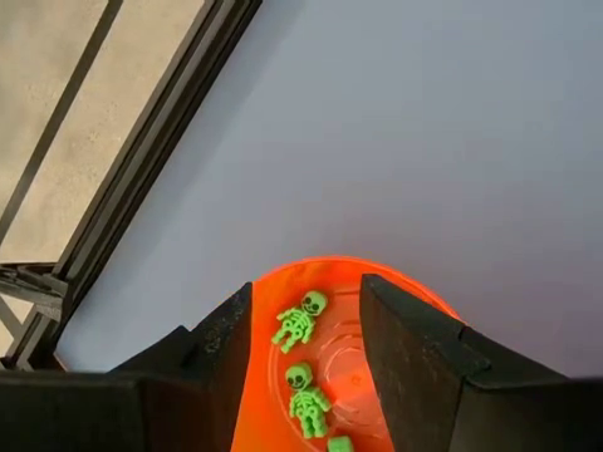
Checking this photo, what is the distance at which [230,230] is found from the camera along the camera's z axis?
22.9 centimetres

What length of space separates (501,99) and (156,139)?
18.3cm

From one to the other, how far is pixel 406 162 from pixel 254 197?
0.081 m

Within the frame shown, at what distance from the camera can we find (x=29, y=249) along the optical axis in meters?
1.446

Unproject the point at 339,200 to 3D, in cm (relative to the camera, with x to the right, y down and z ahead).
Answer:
(1.9, -1.3, 20.8)

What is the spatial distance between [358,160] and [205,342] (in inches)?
6.02

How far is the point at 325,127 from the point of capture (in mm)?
212

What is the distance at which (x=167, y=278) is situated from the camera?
0.795ft

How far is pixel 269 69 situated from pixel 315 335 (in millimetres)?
145

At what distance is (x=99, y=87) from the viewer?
1.367 m

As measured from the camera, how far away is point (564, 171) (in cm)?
17.6

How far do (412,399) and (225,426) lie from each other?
35 mm

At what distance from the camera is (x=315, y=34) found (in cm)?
21.7

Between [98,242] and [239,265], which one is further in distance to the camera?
[98,242]

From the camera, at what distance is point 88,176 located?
1355mm

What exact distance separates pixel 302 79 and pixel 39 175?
1.587 meters

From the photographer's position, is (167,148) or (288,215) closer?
(288,215)

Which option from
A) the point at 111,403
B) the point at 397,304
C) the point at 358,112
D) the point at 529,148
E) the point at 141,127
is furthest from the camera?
the point at 141,127

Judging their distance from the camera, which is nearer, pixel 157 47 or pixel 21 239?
pixel 157 47

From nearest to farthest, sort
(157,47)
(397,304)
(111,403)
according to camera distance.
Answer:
(111,403) < (397,304) < (157,47)

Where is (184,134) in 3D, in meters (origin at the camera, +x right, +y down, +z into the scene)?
(-0.072, -0.056, 0.244)

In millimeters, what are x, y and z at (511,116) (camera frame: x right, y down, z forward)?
(90, -47, 183)

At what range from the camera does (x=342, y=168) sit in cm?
20.8
